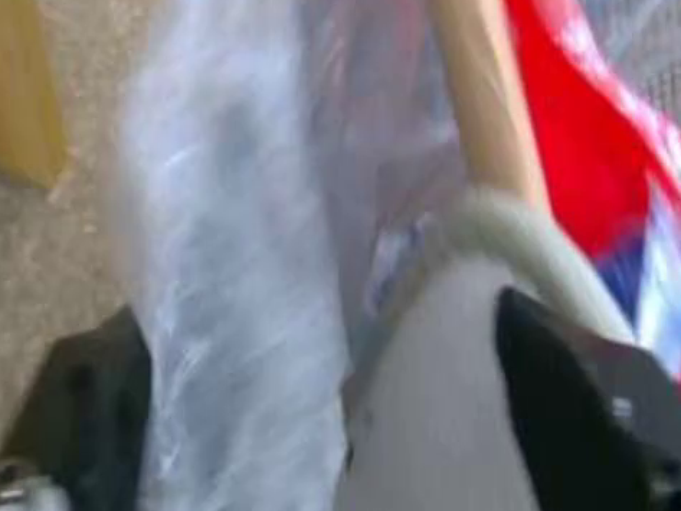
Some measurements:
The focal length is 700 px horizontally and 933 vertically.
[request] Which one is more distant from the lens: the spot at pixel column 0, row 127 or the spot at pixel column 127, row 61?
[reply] the spot at pixel column 127, row 61
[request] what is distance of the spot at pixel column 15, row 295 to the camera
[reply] about 395 millimeters
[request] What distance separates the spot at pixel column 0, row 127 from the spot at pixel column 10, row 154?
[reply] about 19 millimeters
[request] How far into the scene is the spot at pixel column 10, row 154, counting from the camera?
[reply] about 406 millimeters
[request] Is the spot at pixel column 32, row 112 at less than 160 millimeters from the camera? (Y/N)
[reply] N
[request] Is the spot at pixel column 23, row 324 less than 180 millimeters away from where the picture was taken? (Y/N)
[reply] N
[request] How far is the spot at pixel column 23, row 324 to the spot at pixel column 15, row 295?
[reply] about 16 millimeters
